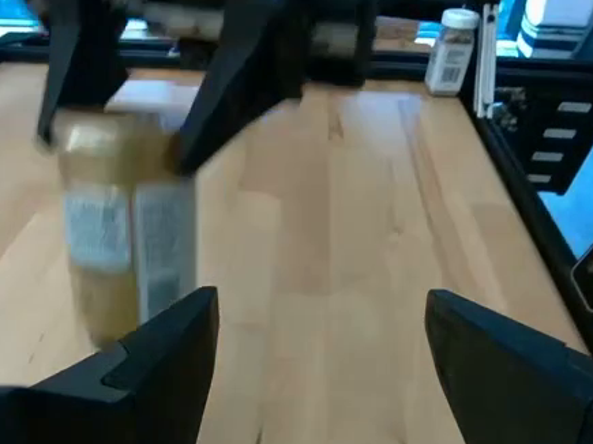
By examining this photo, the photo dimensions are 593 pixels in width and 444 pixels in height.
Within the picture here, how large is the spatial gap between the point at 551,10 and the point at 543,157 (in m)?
2.458

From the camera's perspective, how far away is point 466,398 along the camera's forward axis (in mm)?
88

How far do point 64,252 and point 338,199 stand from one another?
263mm

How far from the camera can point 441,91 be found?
0.644 metres

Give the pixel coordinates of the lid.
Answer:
[111,138]

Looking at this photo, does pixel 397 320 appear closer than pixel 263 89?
No

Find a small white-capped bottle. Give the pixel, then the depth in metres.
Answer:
[453,51], 0.605 metres

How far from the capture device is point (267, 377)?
0.976ft

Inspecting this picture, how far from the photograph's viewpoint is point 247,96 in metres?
0.199

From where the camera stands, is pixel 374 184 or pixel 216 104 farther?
pixel 374 184

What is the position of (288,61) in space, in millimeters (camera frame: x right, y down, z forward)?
(-4, -72, 199)

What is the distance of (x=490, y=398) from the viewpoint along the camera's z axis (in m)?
0.080

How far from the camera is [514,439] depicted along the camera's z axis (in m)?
0.074

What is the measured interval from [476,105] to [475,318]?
1.937 ft

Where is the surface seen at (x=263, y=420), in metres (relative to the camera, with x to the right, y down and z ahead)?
(-0.021, 0.126, 0.275)

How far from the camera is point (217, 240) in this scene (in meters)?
0.397

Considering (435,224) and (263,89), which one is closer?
(263,89)

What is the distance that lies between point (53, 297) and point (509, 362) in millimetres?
350

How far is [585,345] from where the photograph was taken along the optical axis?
33.3 centimetres
